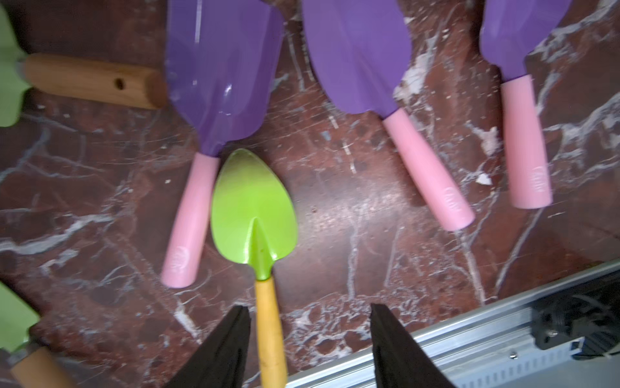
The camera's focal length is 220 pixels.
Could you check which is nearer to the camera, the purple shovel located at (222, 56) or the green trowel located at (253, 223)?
the purple shovel
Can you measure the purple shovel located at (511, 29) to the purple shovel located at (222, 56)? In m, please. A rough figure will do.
0.21 m
